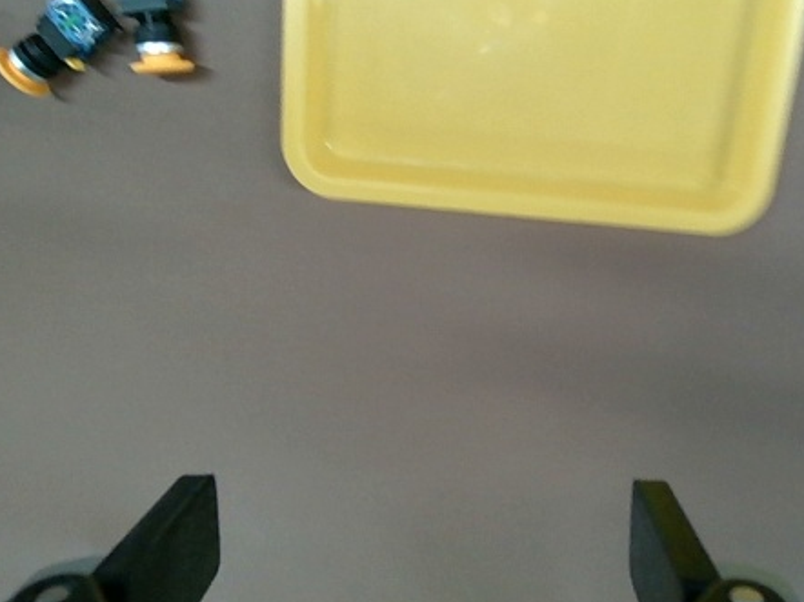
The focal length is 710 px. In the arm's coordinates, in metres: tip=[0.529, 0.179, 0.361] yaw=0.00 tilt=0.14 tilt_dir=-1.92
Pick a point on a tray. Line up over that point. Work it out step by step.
Tray: pixel (555, 202)
Going straight down, the gripper lands at: (479, 207)
Gap right in the picture ≈ 0.053 m
Gap up in the picture ≈ 0.002 m
Picture right, in the arm's axes = (cos(yaw), sin(yaw)) = (cos(0.00), sin(0.00)) = (1.000, 0.000)
Picture up, in the arm's axes = (-sin(yaw), cos(yaw)) = (0.000, 1.000)
Move = gap right × picture right + gap up × picture up = 0.053 × (1.000, 0.000) + 0.002 × (0.000, 1.000) = (0.053, 0.002) m
New position = tip + move = (0.529, 0.179) + (0.053, 0.002) = (0.582, 0.181) m
Length of the move = √(0.053² + 0.002²) = 0.053 m
Lined up before the move (within 0.02 m)? 0.053 ≥ 0.02, so no
